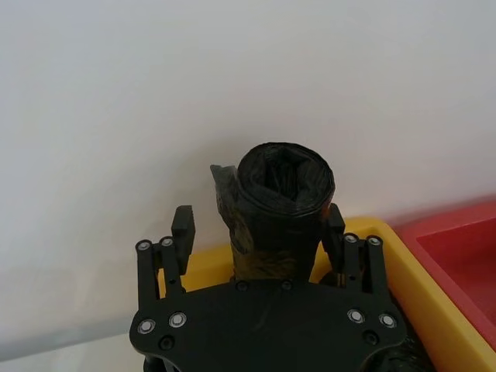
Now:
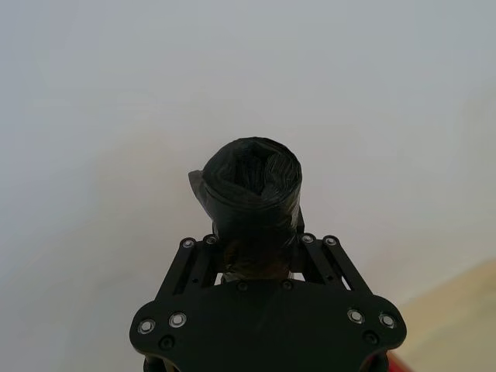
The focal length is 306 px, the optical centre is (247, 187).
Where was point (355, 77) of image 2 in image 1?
out of view
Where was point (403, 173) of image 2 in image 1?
out of view
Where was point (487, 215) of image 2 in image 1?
out of view
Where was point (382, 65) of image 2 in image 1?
out of view
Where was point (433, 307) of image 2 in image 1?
out of view
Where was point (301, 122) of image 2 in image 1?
out of view
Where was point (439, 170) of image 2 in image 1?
out of view
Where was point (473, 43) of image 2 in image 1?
out of view
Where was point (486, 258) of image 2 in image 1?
out of view
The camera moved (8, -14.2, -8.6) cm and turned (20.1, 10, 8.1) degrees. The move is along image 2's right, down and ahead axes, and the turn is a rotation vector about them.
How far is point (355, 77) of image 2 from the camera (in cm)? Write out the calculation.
In image 1: out of view, so can't triangulate
Depth by eye ≈ 29.8 cm
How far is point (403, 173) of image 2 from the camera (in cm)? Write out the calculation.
In image 1: out of view, so can't triangulate
Depth by eye ≈ 35.8 cm
